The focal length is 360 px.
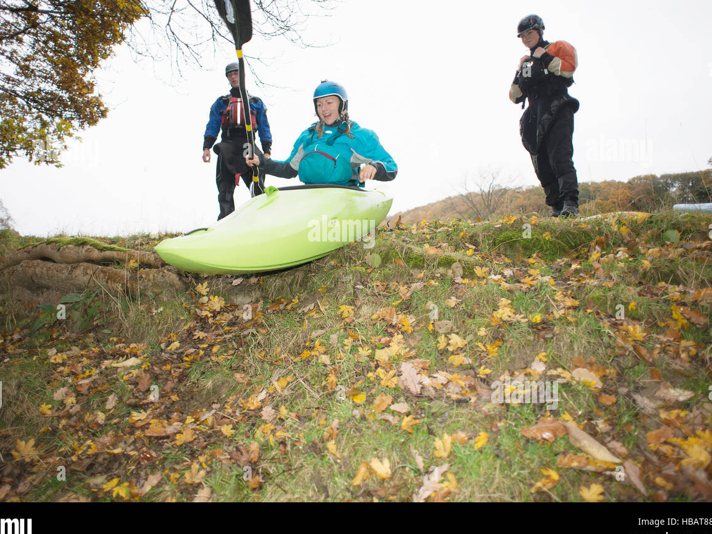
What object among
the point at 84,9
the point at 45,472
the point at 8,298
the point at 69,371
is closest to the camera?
the point at 45,472

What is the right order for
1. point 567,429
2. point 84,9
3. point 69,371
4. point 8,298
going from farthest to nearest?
1. point 84,9
2. point 8,298
3. point 69,371
4. point 567,429

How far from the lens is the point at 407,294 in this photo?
10.7 feet

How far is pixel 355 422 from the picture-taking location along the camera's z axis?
2.26 m

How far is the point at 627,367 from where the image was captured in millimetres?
2284

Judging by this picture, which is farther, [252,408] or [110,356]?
[110,356]

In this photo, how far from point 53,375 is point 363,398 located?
2.84 metres

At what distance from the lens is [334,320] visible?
321cm

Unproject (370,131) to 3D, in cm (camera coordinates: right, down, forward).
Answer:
(16, -150, 398)

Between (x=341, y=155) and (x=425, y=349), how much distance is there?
2.35m

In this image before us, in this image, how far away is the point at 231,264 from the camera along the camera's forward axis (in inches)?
125

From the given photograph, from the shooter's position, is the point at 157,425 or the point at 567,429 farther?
the point at 157,425

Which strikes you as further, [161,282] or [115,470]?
[161,282]

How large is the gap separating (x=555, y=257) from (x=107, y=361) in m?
4.48

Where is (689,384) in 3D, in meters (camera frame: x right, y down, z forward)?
(1.86, 0.65, 2.11)

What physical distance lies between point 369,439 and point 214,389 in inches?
57.5

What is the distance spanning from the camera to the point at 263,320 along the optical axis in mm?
3489

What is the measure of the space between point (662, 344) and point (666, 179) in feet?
24.9

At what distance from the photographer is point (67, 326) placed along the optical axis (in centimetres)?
374

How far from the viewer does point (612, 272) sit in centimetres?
305

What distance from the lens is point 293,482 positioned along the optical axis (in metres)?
2.02

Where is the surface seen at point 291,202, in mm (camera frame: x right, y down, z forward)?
(-662, -663, 3637)

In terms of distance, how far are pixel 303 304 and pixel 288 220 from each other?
853 millimetres
